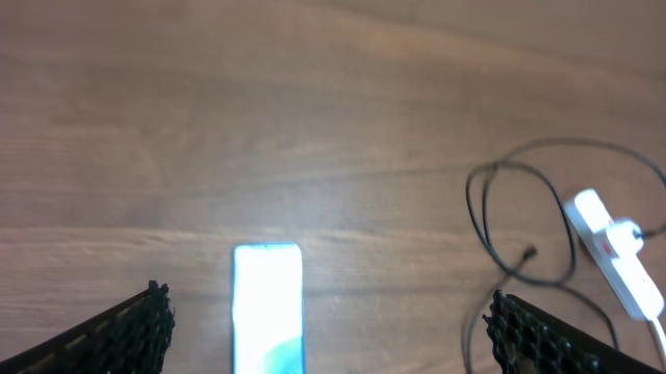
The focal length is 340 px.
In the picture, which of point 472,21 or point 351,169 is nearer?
point 351,169

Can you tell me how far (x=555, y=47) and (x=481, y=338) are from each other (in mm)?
606

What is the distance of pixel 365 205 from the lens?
457 millimetres

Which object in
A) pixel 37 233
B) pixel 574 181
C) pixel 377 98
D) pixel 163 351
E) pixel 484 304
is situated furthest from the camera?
pixel 574 181

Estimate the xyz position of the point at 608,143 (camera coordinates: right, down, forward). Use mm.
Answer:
(534, -85, 651)

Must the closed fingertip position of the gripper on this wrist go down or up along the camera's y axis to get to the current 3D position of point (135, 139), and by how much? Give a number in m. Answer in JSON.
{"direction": "up", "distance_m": 0.090}

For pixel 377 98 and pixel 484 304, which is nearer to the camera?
pixel 484 304

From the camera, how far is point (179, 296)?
359 millimetres

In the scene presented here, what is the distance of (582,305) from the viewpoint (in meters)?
0.51

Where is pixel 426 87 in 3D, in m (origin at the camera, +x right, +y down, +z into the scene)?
(0.151, -0.164, 0.555)

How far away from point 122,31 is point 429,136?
44.8 cm

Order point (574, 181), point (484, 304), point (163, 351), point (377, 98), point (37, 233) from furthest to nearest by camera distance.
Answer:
point (574, 181) → point (377, 98) → point (484, 304) → point (37, 233) → point (163, 351)

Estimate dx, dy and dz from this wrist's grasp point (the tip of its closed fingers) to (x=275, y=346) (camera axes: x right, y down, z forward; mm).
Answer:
(-63, 141, 274)

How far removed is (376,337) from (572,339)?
373 mm

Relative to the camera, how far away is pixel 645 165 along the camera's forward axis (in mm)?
666

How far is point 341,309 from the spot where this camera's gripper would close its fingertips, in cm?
33.0

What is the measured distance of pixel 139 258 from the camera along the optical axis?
35.9cm

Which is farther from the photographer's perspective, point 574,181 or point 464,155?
point 574,181

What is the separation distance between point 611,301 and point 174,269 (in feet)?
2.11

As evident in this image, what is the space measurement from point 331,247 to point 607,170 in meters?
0.56

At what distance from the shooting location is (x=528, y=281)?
0.50 metres

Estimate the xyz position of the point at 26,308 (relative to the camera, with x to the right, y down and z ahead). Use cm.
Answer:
(-29.2, 11.5, 31.9)

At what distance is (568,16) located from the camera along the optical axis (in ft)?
2.28

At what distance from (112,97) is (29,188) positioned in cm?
13.3

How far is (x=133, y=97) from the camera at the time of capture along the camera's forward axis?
1.345ft

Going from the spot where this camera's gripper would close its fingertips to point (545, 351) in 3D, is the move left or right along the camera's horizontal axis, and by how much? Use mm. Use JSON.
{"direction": "right", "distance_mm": 46}

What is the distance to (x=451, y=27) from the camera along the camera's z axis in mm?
615
